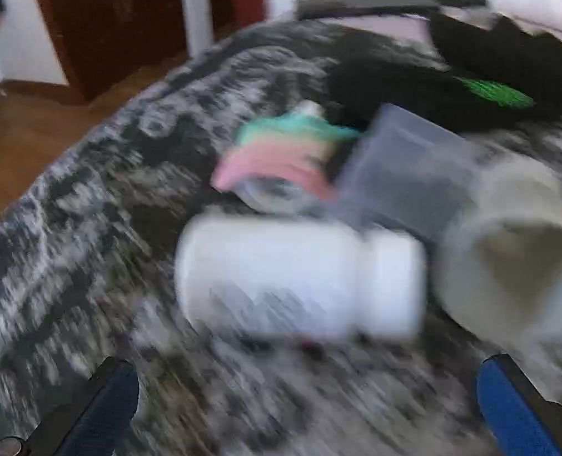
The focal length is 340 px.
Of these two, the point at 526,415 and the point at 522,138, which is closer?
the point at 526,415

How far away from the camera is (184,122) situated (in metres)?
0.270

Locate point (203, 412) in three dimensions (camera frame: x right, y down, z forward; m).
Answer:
(-0.030, 0.068, 0.126)

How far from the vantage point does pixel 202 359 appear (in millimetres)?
145

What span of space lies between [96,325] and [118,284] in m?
0.025

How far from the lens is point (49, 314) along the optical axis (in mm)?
167

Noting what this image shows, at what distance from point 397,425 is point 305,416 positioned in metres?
0.033

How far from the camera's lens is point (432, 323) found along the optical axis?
0.141 metres

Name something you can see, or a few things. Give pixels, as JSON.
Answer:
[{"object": "white bottle", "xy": [300, 278]}, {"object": "tipped paper cup", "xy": [522, 272]}, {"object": "clear box", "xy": [406, 173]}]

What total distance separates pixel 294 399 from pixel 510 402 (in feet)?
0.252

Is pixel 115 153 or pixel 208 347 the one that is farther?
pixel 115 153

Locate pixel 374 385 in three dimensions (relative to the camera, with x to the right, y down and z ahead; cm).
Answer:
(3.4, 5.9, 12.8)

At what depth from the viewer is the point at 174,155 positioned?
9.61 inches

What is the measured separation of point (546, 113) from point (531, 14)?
0.280 m

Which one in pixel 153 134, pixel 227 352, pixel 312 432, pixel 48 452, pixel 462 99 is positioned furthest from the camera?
pixel 153 134

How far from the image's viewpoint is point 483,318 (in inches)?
5.22

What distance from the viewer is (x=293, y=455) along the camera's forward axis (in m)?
0.111

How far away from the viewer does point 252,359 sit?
0.143 metres
